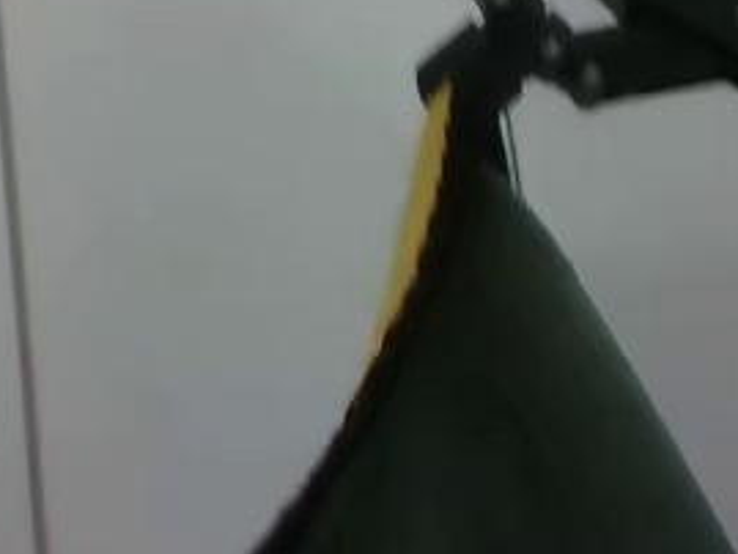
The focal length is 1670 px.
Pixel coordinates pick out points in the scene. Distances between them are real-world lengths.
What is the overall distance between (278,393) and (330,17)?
20.4 cm

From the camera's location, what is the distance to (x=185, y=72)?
2.441 feet

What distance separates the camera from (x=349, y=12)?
86.3 centimetres

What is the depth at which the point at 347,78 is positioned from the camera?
2.795 feet

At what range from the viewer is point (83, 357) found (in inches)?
26.35

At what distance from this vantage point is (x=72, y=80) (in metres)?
0.683

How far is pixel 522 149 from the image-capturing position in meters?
0.977

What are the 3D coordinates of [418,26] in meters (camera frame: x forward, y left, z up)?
(0.919, -0.028, 0.139)

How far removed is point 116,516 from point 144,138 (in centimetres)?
16.2

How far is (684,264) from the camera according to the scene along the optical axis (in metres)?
0.936

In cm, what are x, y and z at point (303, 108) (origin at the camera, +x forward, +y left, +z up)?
(81.5, 3.2, 8.3)

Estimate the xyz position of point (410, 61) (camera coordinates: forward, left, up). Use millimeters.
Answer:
(905, -23, 117)

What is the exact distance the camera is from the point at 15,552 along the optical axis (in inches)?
24.60

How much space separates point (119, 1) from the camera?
2.339 ft
